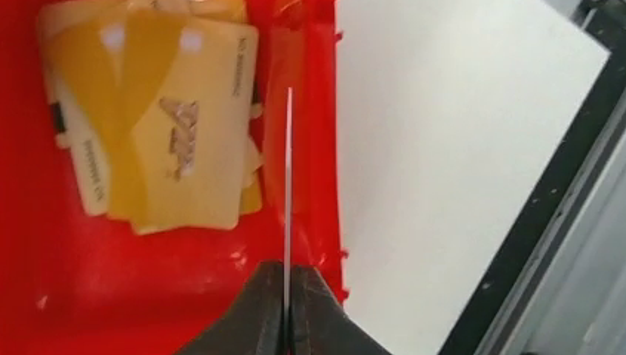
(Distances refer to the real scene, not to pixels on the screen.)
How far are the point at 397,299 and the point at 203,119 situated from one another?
12.7 centimetres

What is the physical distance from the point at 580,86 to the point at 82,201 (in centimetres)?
24.5

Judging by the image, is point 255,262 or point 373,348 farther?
point 255,262

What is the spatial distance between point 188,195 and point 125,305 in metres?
0.06

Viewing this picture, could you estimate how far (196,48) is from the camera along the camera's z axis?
263mm

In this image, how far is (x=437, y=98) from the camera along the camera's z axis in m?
0.31

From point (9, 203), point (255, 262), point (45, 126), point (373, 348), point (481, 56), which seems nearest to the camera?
point (373, 348)

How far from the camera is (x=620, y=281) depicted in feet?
1.12

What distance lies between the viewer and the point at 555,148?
1.070ft

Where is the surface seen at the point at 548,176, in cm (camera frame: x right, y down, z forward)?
(12.0, 0.0, 33.2)

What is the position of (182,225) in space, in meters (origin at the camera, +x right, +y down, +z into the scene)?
(-0.054, 0.020, 0.266)

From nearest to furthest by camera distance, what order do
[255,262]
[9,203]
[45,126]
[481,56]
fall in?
1. [9,203]
2. [45,126]
3. [255,262]
4. [481,56]

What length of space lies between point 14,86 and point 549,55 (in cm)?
24.5

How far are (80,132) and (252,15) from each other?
86mm

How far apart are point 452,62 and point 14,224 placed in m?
0.20

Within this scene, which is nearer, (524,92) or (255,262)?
(255,262)

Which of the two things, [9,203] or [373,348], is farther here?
[9,203]

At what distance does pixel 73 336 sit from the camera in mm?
262

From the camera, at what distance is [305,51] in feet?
0.69

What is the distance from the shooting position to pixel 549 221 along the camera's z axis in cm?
33.6

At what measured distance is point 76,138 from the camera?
0.842 feet

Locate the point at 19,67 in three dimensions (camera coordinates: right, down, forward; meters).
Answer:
(-0.112, -0.042, 0.244)

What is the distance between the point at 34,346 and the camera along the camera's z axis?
9.68 inches
